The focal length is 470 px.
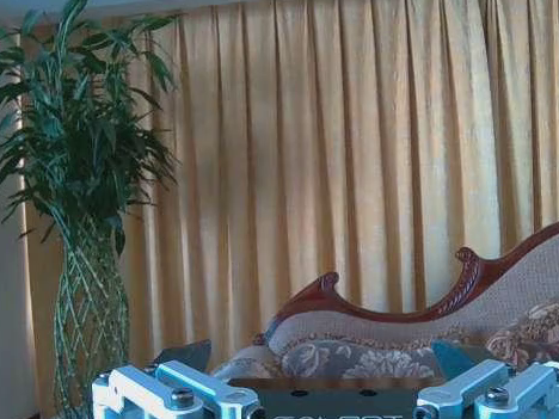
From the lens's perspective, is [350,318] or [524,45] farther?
[524,45]

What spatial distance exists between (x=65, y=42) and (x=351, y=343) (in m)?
1.637

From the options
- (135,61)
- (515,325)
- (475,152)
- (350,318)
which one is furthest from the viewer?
(135,61)

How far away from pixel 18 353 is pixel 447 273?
2398mm

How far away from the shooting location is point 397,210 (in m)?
2.456

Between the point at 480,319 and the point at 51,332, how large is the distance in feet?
7.664

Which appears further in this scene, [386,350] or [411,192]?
[411,192]

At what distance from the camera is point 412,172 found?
8.051 ft

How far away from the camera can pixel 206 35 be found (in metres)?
2.686

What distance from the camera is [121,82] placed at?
2.138 m

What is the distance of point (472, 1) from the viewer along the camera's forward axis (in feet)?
7.960

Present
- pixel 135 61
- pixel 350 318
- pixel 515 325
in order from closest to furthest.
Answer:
pixel 515 325
pixel 350 318
pixel 135 61

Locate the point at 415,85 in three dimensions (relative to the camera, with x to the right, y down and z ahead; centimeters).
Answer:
(71.1, -64.8, 247.5)

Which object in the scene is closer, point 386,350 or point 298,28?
point 386,350

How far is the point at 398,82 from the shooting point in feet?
8.165

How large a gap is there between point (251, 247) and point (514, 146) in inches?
58.27

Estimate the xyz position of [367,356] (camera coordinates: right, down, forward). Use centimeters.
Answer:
(32.0, 53.6, 167.0)

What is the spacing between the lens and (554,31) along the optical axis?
2392 mm

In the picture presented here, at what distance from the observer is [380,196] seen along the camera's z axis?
2.469m

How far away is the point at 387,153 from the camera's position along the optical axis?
8.150ft

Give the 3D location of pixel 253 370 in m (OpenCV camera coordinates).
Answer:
(-0.089, 0.564, 1.613)

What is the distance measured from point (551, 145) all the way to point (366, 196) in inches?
38.52

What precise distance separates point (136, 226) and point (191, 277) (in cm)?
43.6
